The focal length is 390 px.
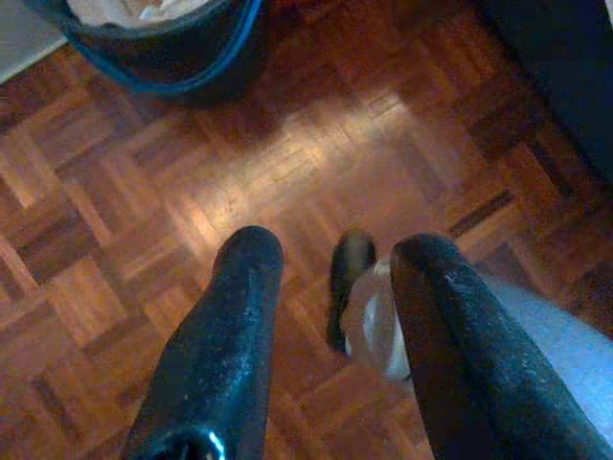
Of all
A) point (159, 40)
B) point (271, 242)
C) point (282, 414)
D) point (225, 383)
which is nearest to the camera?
point (225, 383)

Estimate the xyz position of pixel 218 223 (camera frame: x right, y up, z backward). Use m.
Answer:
(-0.144, 0.013, -0.645)

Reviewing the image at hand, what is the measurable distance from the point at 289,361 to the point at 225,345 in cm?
61.2

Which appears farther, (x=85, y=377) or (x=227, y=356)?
(x=85, y=377)

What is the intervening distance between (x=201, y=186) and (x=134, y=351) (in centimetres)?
29.8

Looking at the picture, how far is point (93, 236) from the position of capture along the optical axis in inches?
25.40

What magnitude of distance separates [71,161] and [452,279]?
0.726 m

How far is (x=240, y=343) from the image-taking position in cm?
6.0

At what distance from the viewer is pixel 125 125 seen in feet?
2.130

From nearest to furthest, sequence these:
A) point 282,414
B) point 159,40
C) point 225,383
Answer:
point 225,383 → point 159,40 → point 282,414

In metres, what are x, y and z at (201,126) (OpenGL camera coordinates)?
(-0.175, 0.177, -0.648)

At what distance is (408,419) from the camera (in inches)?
24.94

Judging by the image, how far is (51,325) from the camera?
641 mm

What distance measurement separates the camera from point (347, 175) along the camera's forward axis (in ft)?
2.106

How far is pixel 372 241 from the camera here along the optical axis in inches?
23.98

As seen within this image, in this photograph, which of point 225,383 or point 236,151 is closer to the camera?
point 225,383

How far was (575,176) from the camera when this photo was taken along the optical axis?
2.096 ft

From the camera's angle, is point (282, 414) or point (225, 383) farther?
point (282, 414)

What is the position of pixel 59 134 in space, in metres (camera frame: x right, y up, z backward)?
(-0.417, 0.166, -0.648)

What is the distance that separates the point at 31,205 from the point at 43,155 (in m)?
0.087

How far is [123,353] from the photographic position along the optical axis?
639mm

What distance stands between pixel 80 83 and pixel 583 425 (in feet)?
2.567

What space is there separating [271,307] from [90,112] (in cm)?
71.2
